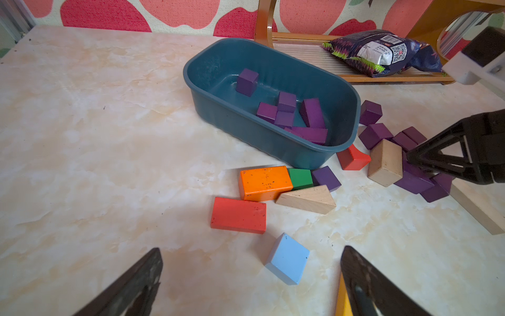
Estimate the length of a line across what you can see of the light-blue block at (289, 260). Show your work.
True span: about 3.2 cm
Edges: (271, 251), (304, 267)
Span in pixels = sqrt((304 - 271)^2 + (267 - 251)^2) = 37 px
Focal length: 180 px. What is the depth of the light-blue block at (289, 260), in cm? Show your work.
Depth = focal length * true span / span in pixels = 180 * 3.2 / 37 = 15.6 cm
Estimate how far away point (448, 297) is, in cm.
19.1
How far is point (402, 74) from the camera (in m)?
0.418
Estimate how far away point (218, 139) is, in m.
0.265
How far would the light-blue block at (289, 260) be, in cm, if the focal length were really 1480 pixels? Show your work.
Depth = focal length * true span / span in pixels = 1480 * 3.2 / 37 = 128.0 cm
